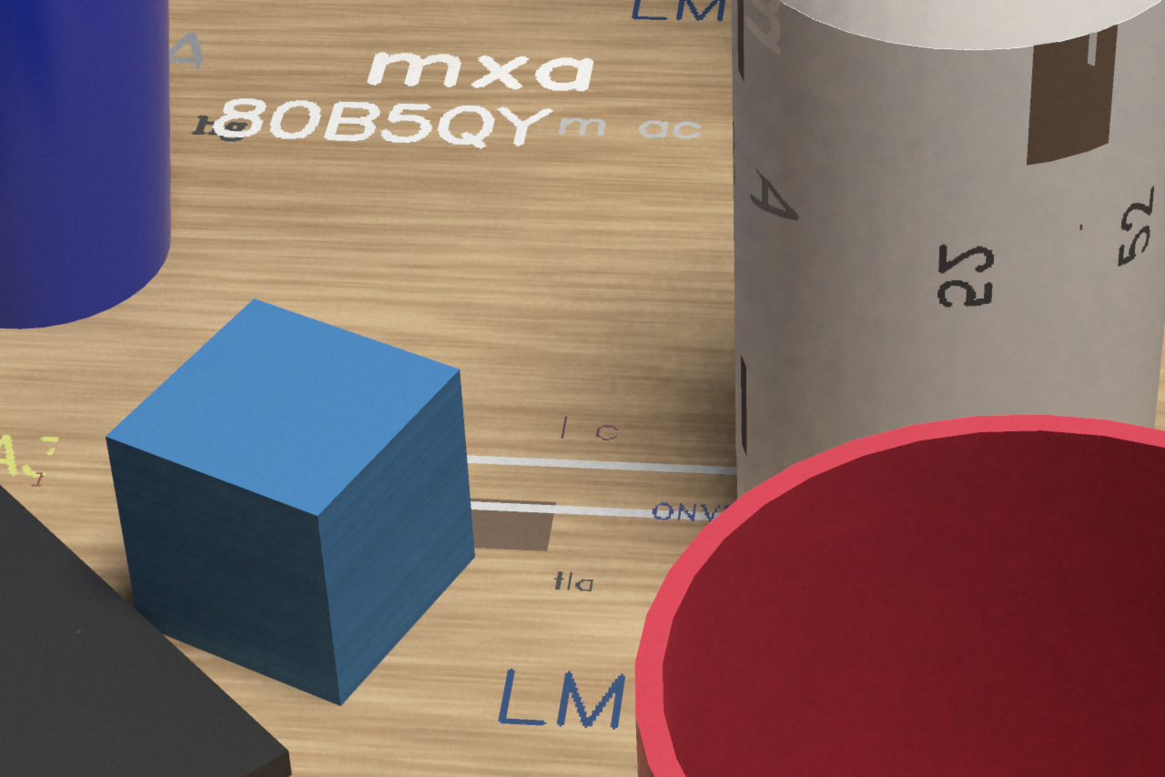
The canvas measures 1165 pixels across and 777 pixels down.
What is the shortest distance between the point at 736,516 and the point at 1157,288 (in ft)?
0.425

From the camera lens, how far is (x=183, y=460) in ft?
1.552

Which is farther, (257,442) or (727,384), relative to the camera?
(727,384)

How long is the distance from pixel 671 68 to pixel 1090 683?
0.258 metres

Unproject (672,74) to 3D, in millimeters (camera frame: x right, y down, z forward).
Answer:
(18, -62, 622)

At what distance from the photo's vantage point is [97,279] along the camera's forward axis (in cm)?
56.3

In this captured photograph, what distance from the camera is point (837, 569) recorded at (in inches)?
14.73

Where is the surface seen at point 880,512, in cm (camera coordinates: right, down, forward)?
(3.5, 1.5, 37.2)

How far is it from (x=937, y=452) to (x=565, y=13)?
11.38 inches

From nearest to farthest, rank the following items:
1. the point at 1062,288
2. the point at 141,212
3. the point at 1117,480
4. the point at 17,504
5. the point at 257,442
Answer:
the point at 1117,480 < the point at 1062,288 < the point at 257,442 < the point at 17,504 < the point at 141,212

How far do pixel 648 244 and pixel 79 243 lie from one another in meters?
0.104

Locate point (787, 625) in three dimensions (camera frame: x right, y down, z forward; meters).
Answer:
(0.024, 0.028, 0.374)

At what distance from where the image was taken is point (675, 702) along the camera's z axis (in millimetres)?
353

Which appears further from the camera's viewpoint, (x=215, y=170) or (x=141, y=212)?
(x=215, y=170)

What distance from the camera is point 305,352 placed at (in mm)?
493

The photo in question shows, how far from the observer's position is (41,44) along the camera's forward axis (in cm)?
52.2

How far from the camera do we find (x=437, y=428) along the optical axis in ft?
1.599

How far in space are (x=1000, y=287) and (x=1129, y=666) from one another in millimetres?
74

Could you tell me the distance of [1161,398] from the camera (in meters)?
0.538

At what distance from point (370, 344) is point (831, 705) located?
132 mm

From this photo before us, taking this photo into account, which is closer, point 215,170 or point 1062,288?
point 1062,288

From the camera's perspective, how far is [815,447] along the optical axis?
472 mm

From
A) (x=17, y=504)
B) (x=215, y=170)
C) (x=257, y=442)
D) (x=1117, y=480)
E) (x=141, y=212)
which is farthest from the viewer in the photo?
(x=215, y=170)
